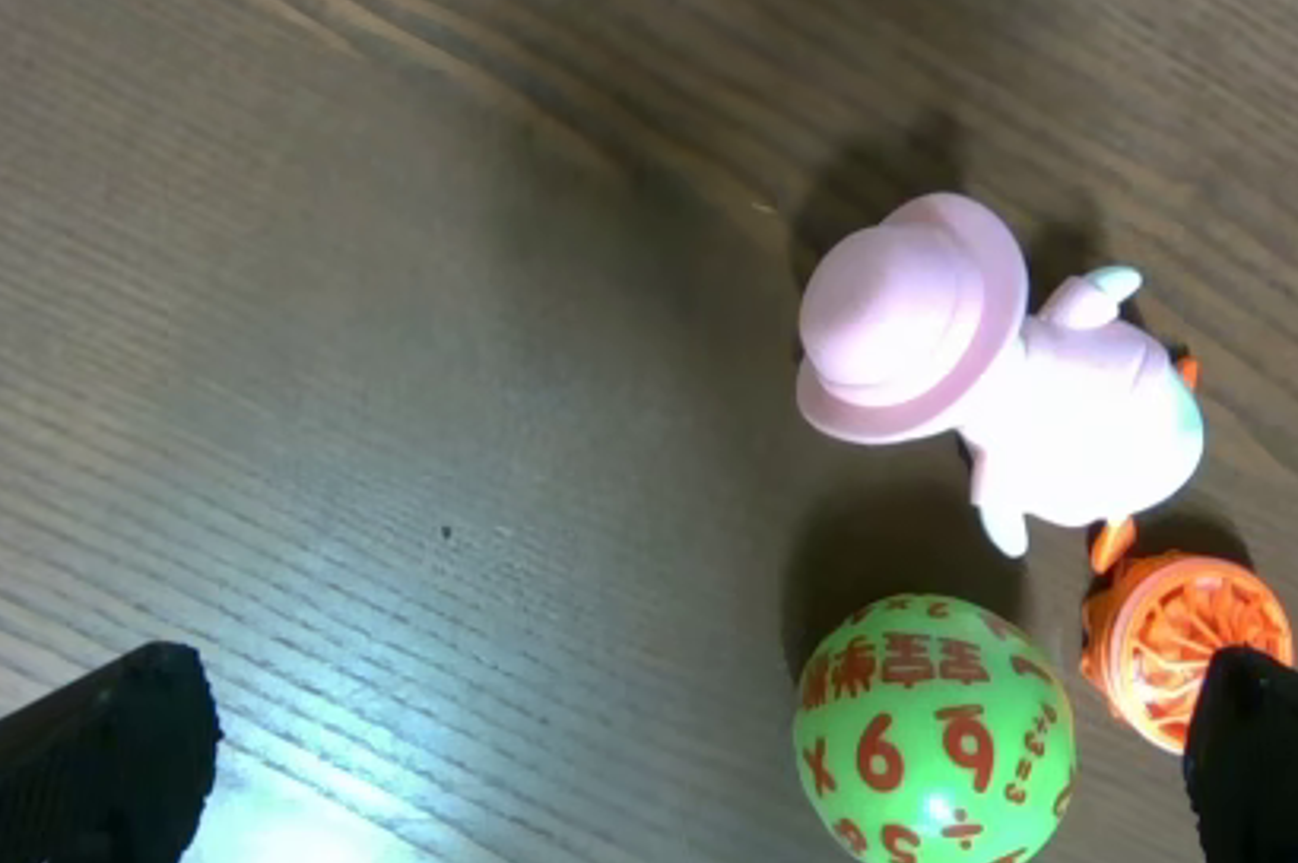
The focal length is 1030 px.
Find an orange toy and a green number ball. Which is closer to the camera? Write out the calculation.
Orange toy: at (1185, 639), depth: about 26.9 cm
Green number ball: at (934, 740), depth: about 22.0 cm
Depths: 22.0 < 26.9
Closer: green number ball
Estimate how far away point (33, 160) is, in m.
0.26
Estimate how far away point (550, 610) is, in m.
0.27
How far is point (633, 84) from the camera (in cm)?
27.8
